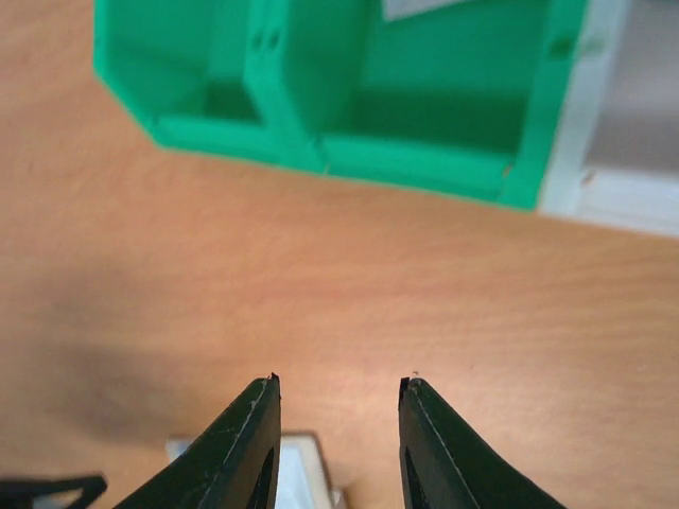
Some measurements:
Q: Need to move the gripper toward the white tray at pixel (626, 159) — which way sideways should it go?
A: Right
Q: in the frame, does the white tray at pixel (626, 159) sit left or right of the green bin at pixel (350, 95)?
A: Right
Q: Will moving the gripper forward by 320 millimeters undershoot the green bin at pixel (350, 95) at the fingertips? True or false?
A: False
